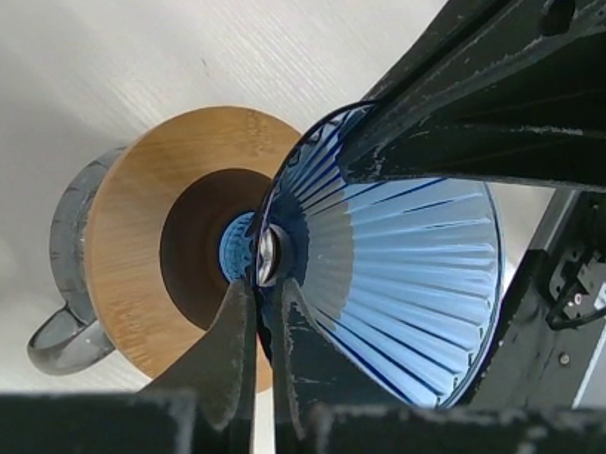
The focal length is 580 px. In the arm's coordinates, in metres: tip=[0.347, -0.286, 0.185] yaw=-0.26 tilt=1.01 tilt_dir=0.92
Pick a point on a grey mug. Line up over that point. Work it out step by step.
Grey mug: at (62, 272)
Going straight down, the gripper lands at: (162, 276)
Error right in the picture ≈ -0.017 m
Error up in the picture ≈ -0.002 m
Picture right, in the arm's axes = (cos(yaw), sin(yaw)) = (cos(-0.26), sin(-0.26)) = (0.966, -0.257)
Picture up, in the arm's axes = (-sin(yaw), cos(yaw)) = (0.257, 0.966)
Move = error right * picture right + error up * picture up = -0.017 * (0.966, -0.257) + (-0.002) * (0.257, 0.966) = (-0.017, 0.002) m
New position = tip + move = (0.347, -0.286) + (-0.017, 0.002) = (0.330, -0.284) m
Distance to move = sqrt((-0.017)^2 + 0.002^2) = 0.017 m
Lined up before moving (within 0.02 m)? 0.017 < 0.02, so yes
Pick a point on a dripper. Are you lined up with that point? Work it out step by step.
Dripper: at (403, 279)
Going straight down, the gripper lands at: (162, 276)
Error right in the picture ≈ 0.061 m
Error up in the picture ≈ 0.000 m
Picture right, in the arm's axes = (cos(yaw), sin(yaw)) = (cos(-0.26), sin(-0.26)) = (0.966, -0.257)
Picture up, in the arm's axes = (-sin(yaw), cos(yaw)) = (0.257, 0.966)
Move = error right * picture right + error up * picture up = 0.061 * (0.966, -0.257) + 0.000 * (0.257, 0.966) = (0.059, -0.016) m
New position = tip + move = (0.347, -0.286) + (0.059, -0.016) = (0.406, -0.302) m
Distance to move = sqrt(0.059^2 + (-0.016)^2) = 0.061 m
Lined up (within 0.02 m)? 0.061 >= 0.02, so no
